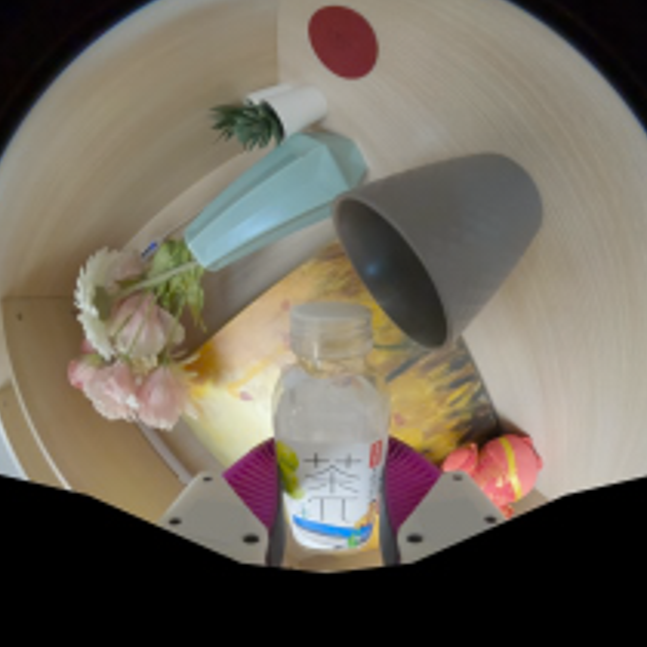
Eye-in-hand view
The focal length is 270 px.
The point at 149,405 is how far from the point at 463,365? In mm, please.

approximately 370 millimetres

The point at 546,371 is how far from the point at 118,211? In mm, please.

approximately 555 millimetres

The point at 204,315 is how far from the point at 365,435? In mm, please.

approximately 339 millimetres

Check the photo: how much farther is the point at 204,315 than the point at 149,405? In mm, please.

approximately 142 millimetres

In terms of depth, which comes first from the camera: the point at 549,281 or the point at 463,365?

the point at 549,281

